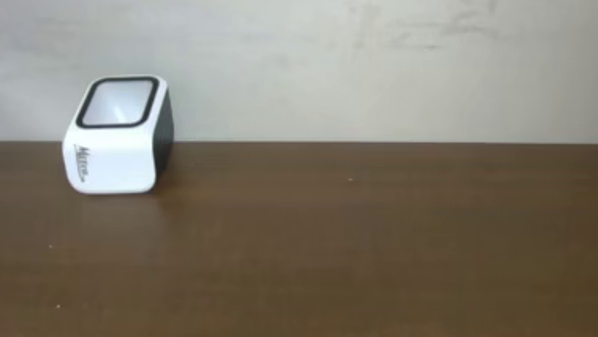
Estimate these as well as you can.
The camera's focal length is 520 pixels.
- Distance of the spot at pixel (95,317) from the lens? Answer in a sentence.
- Looking through the camera, the spot at pixel (95,317) is about 36.8 cm away.
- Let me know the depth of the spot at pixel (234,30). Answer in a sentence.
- The spot at pixel (234,30) has a depth from the camera of 59.3 cm.
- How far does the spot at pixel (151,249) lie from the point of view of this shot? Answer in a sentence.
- From the viewpoint of this photo, the spot at pixel (151,249) is 44.2 cm away.
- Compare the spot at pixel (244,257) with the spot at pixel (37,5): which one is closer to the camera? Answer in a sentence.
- In the depth comparison of the spot at pixel (244,257) and the spot at pixel (37,5), the closer one is the spot at pixel (244,257).
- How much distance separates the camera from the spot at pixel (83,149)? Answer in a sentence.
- The spot at pixel (83,149) lies at roughly 51.7 cm from the camera.
